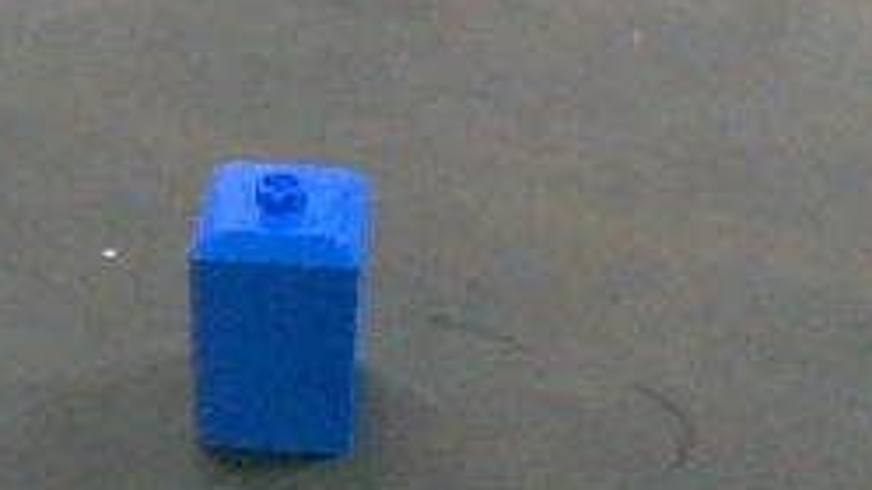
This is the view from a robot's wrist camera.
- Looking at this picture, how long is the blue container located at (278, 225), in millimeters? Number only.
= 80
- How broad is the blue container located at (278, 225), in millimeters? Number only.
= 43
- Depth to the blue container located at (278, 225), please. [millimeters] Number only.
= 371
